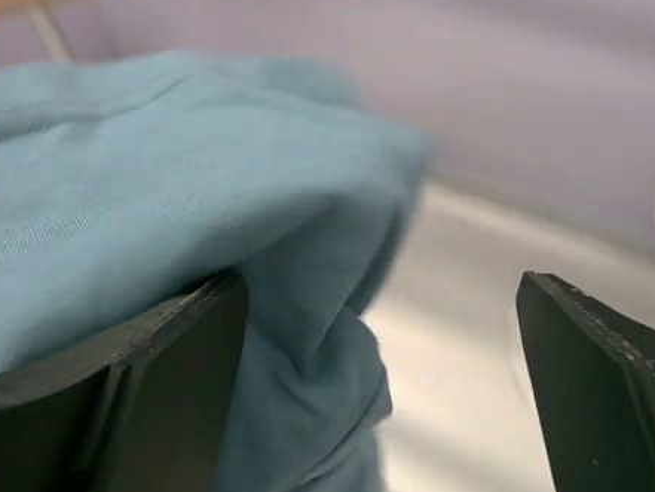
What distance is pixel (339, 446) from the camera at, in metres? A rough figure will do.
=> about 0.16m
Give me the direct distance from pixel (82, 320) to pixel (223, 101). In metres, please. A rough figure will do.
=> about 0.08m
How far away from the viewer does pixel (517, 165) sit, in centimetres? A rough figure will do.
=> about 65cm
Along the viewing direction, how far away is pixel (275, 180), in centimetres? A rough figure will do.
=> about 14cm
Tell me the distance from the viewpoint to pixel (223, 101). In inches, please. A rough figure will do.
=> about 7in
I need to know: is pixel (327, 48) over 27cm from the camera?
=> yes
